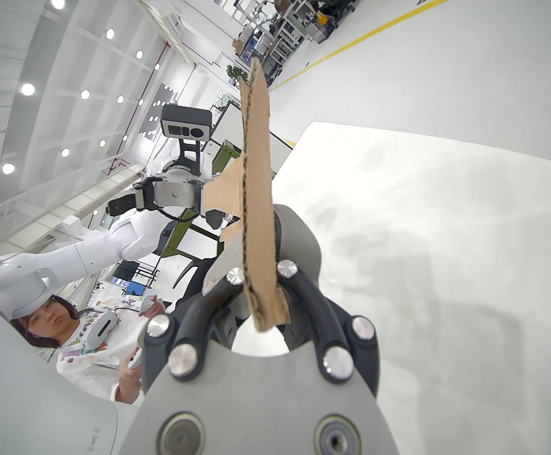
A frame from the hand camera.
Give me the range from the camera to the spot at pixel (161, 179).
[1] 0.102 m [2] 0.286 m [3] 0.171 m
[2] 0.286 m
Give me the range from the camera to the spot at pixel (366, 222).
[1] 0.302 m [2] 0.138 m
[1] 0.302 m
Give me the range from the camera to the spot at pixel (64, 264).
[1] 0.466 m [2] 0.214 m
[1] 0.466 m
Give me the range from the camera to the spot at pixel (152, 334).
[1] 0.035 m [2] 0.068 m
[2] 0.068 m
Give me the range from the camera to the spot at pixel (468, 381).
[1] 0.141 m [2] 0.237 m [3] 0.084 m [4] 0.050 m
[1] 0.141 m
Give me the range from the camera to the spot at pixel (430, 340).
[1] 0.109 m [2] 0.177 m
[2] 0.177 m
